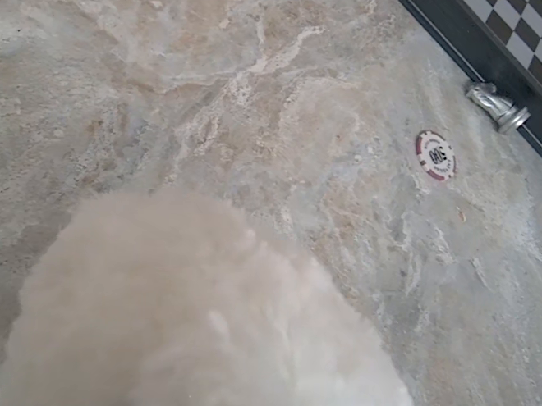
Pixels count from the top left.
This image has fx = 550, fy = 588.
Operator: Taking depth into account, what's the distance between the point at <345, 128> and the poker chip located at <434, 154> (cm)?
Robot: 8.9 cm.
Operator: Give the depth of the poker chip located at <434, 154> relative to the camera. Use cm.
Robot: 47.5 cm.
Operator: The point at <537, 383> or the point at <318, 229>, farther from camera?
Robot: The point at <537, 383>.
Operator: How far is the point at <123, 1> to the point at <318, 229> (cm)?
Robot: 19.8 cm.
